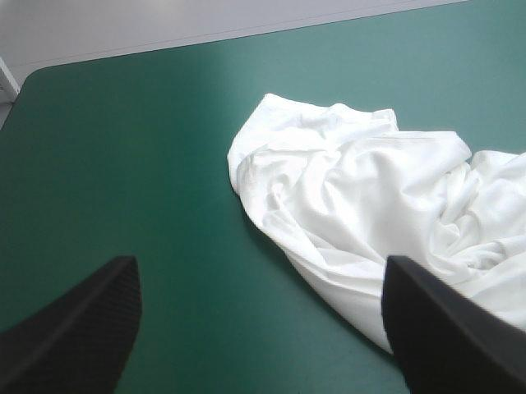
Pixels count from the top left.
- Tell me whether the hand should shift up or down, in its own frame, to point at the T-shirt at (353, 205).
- down
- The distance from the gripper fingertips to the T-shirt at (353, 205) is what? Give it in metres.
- 0.321 m
